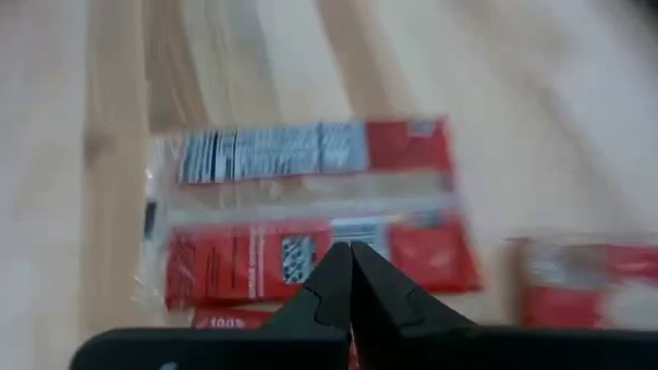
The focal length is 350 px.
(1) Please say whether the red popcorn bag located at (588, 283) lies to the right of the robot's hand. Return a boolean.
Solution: True
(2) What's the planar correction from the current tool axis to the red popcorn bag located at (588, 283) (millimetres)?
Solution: Right: 124 millimetres, then down: 44 millimetres.
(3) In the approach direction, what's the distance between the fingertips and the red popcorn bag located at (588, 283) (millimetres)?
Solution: Approximately 50 millimetres.
